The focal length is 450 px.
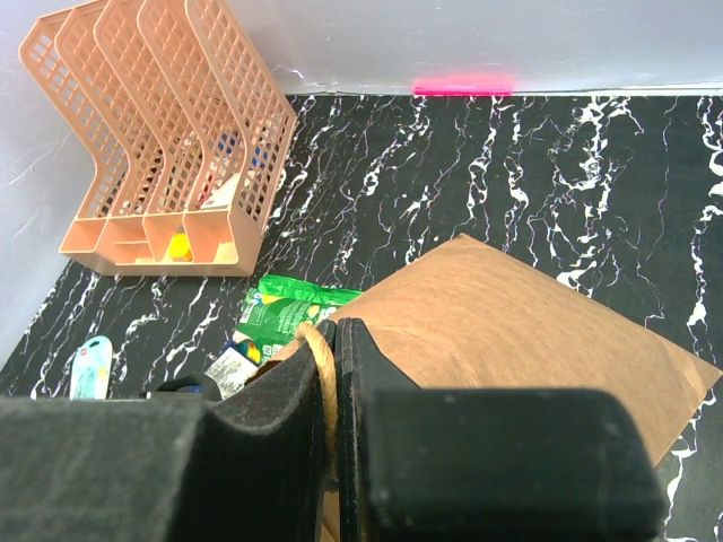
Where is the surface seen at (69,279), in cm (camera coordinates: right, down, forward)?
(-54.5, 0.8, 81.9)

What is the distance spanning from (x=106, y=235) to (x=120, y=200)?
0.077m

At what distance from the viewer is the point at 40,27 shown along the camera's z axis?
0.682 metres

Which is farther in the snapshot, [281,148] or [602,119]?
[281,148]

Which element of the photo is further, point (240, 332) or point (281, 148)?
point (281, 148)

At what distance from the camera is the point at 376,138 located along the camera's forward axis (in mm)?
711

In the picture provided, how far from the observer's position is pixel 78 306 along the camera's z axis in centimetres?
77.7

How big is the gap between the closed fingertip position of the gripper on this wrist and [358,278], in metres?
0.458

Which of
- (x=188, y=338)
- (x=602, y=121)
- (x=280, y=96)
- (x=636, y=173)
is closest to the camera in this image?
(x=636, y=173)

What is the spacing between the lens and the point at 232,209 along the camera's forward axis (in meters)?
0.629

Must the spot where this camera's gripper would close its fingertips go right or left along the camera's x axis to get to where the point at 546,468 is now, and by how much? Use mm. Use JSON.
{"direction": "right", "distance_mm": 21}

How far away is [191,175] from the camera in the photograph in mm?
789

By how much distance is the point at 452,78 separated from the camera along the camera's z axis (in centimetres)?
69.6

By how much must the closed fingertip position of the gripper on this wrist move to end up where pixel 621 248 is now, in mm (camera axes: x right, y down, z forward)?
(306, -47, 357)

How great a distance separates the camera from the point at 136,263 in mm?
709

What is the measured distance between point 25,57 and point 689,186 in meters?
0.929

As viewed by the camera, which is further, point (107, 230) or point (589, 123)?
point (107, 230)

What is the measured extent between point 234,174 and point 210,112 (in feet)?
0.339

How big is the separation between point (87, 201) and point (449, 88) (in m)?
0.626

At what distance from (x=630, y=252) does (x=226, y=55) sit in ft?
1.913

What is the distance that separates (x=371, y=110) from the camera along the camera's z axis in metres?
0.745

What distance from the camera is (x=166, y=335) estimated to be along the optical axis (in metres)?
0.679

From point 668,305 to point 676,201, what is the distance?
5.18 inches

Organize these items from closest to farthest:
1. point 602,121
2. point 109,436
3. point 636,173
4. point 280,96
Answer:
point 109,436
point 636,173
point 602,121
point 280,96

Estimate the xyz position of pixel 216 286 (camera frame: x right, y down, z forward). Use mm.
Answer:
(-226, 17, 688)

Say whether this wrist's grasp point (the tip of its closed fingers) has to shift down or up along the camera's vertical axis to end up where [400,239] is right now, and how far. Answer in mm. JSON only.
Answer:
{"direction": "up", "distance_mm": 65}

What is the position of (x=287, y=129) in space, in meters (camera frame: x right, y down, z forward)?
(-0.130, -0.254, 0.771)
